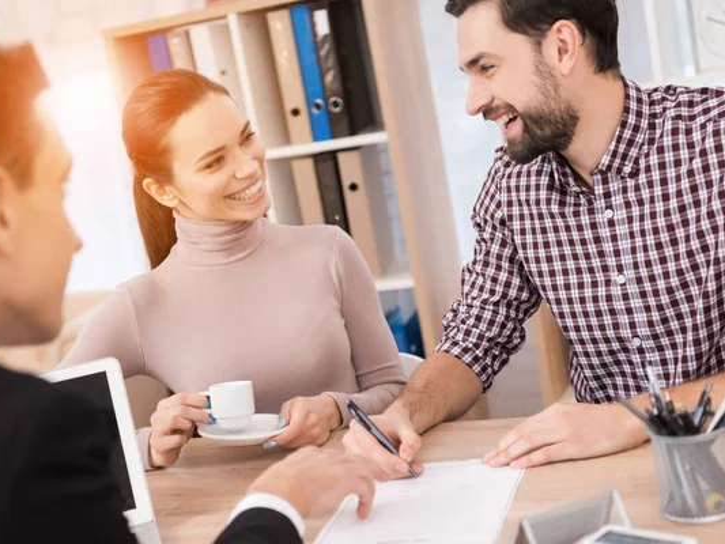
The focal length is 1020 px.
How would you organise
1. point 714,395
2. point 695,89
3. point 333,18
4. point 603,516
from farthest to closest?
point 333,18 > point 695,89 > point 714,395 > point 603,516

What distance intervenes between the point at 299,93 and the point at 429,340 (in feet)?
2.46

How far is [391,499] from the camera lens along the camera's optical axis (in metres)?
1.29

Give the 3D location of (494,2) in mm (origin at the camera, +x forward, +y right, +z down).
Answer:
(1750, 226, -463)

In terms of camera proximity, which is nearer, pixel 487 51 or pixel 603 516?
pixel 603 516

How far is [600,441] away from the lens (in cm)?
132

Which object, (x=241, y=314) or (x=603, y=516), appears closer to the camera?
(x=603, y=516)

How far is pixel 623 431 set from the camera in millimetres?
1319

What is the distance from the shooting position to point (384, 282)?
279 centimetres

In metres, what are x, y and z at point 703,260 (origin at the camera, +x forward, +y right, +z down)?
(1.67, 0.56, -0.02)

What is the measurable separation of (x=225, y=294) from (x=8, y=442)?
117 cm

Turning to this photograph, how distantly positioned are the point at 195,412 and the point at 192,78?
65cm

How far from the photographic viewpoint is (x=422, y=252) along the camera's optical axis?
8.93 feet

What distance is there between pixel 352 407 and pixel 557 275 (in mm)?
535

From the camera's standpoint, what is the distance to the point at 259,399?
184 cm

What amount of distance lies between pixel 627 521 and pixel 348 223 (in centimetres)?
176

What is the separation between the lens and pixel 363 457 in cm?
133

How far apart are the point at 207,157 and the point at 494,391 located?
146 cm

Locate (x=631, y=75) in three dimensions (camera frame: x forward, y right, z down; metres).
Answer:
(2.64, 0.70, -0.51)

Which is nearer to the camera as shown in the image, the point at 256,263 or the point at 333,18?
the point at 256,263

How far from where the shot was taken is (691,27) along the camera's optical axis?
238 cm

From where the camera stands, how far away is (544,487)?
1.26m

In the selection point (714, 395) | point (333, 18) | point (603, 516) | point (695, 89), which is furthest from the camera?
point (333, 18)
